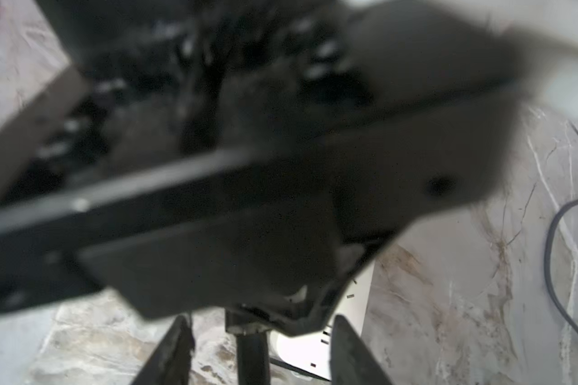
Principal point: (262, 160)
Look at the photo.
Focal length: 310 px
Estimate the white power strip's position minus the fingertip point, component-wise along the camera axes x right, y down, z forward, in m. Answer: (0.038, 0.104, 0.169)
